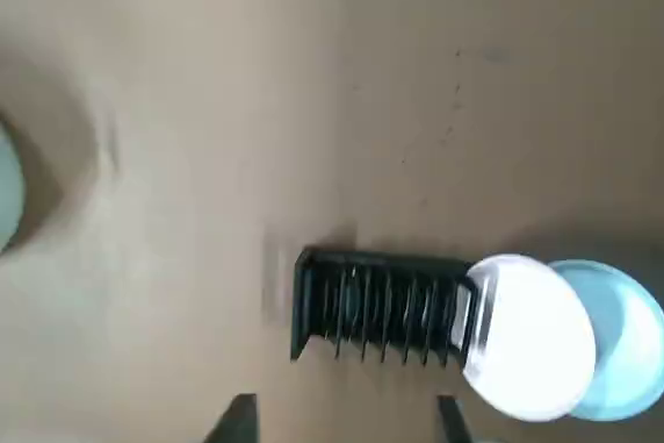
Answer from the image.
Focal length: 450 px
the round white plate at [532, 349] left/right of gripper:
right
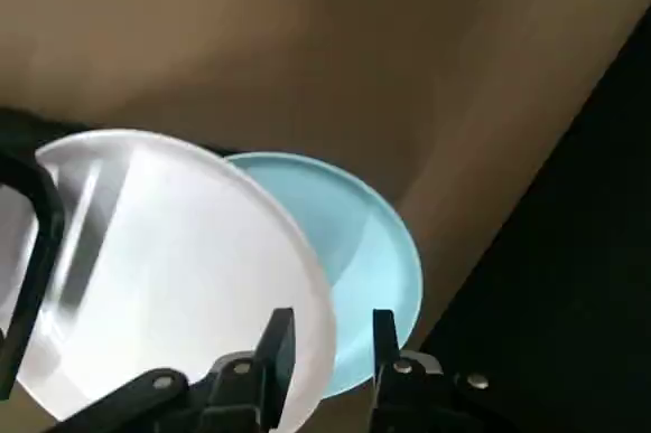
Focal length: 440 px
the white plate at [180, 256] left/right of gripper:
left
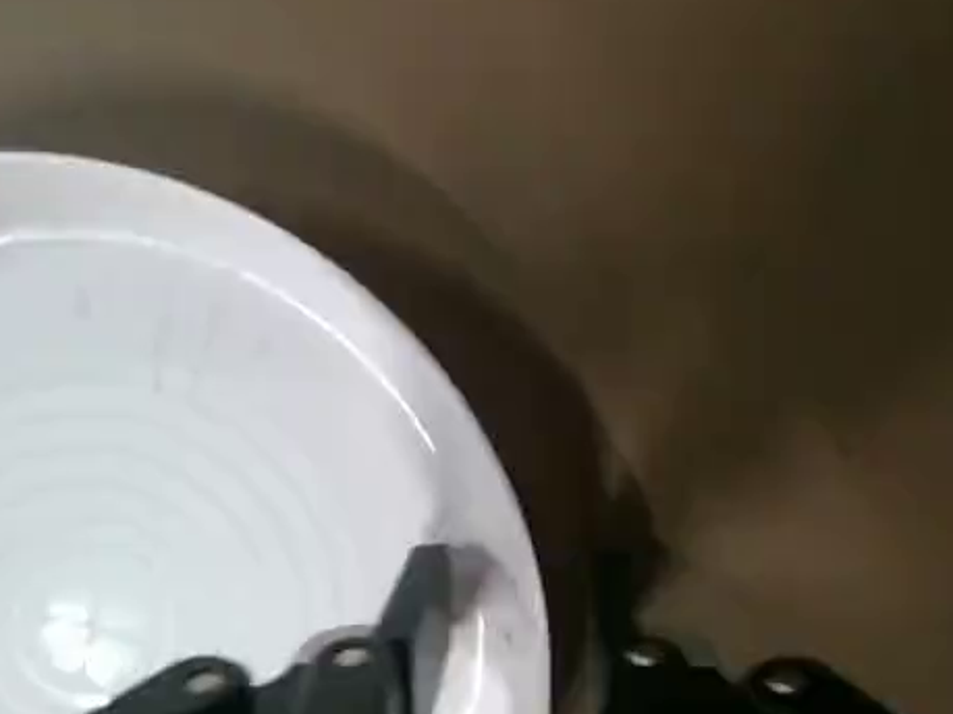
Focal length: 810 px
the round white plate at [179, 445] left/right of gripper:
left
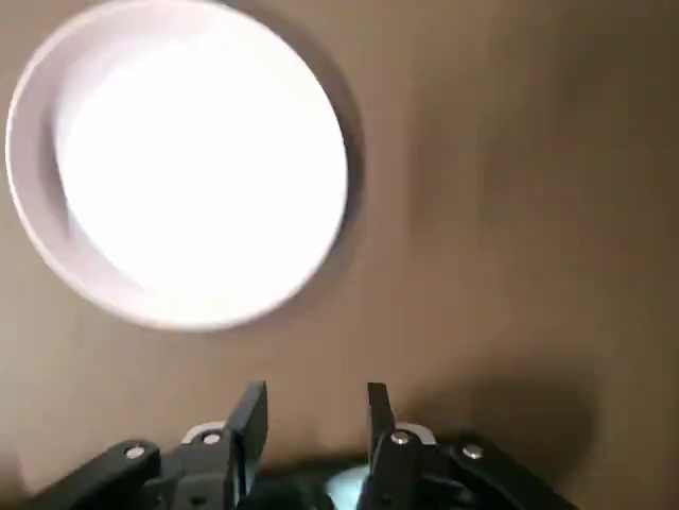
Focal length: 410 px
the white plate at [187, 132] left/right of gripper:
left
